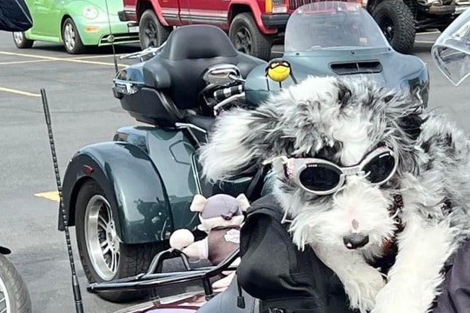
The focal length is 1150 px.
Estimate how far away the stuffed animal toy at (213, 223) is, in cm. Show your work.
Edges: (169, 237), (240, 237)
True size ≈ 29.3 cm
Apparent size = 240 - 169 = 71 px
Distance from the camera = focal length * true size / apparent size = 1150 * 29.3 / 71 = 474.6 cm
